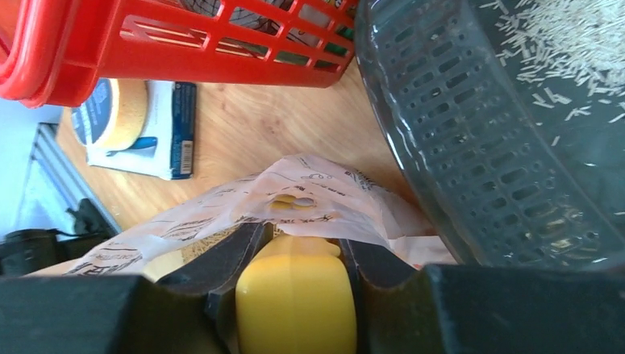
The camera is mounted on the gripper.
Input: The spot at (14,205) from the spot at (492,174), distance in centimetres?
Output: 86.7
Input: Tell me the distance from the camera to the spot at (394,43). Report lengths in centimetres.
Output: 20.9
Input: Say the depth of the spot at (14,205). Report lengths in centimetres.
Output: 68.2
Input: Is the spot at (535,191) farther from the camera than the spot at (610,39)?
Output: no
Input: At what distance from the camera does the spot at (616,159) appear in centimetres?
Output: 21.5
